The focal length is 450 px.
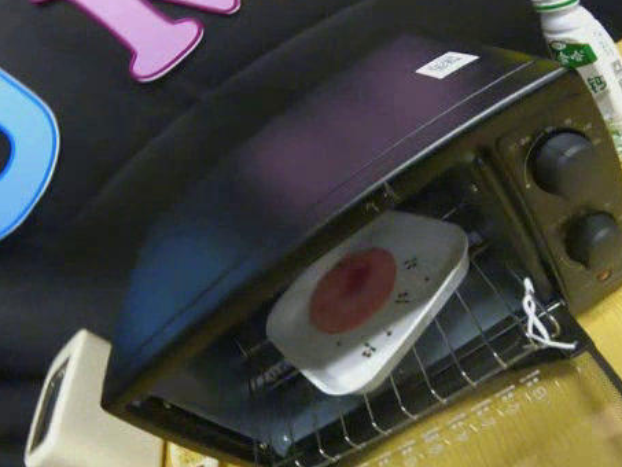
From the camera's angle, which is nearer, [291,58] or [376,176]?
[376,176]

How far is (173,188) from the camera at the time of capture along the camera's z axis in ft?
2.097

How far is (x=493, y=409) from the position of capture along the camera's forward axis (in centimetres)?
27.1

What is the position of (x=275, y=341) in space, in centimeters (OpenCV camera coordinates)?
(-2.8, 9.3, 33.3)

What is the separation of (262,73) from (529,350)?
20.61 inches

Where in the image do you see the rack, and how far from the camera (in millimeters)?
(434, 379), 278 millimeters

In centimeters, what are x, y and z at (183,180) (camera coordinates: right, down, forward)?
(-18.5, -9.3, 63.7)

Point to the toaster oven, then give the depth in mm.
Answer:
[350,206], 197 mm

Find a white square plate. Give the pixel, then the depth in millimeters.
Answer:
[370,300], 319 millimeters

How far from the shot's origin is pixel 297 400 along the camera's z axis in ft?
1.163

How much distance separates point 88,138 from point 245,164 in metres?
0.374

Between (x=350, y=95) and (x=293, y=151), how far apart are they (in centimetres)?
6.6

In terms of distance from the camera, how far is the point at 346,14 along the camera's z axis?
22.24 inches

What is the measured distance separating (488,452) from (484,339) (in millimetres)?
90

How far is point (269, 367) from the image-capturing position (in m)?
0.384

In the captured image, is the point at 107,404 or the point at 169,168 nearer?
the point at 107,404

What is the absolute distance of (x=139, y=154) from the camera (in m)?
0.606

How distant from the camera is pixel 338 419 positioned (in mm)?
303

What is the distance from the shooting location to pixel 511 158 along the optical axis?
0.640 feet

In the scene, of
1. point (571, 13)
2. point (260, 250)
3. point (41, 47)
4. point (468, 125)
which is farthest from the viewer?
point (41, 47)
